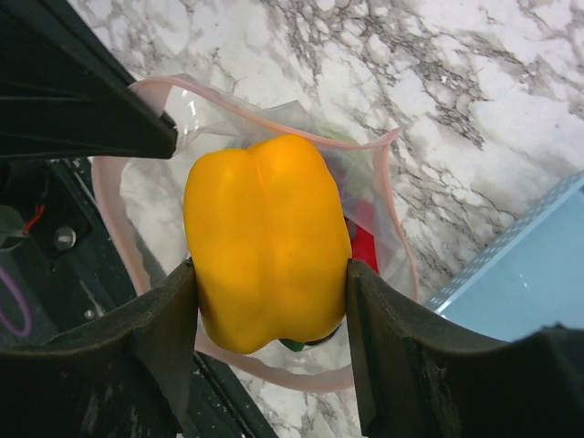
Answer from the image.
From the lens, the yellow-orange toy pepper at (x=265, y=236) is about 128 millimetres away.
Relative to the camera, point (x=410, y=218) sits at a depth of 399 millimetres.
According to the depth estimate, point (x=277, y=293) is 128 millimetres from the camera.
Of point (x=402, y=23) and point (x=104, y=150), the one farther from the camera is point (x=402, y=23).
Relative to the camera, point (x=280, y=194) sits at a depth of 128 millimetres.
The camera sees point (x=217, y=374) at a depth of 417 millimetres.
